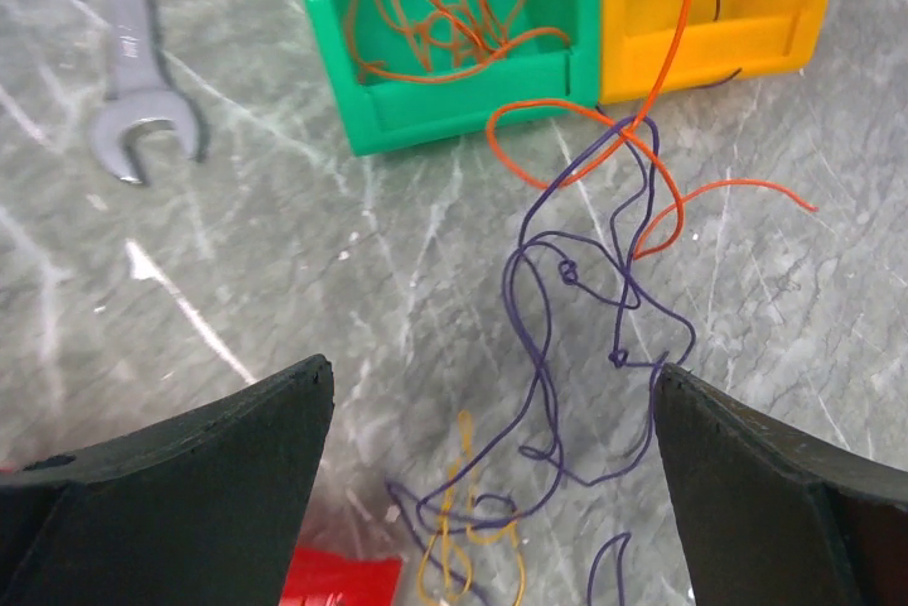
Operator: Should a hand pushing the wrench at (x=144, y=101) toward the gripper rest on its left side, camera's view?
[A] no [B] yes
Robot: [B]
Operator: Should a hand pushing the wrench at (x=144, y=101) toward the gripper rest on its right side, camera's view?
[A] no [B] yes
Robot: [A]
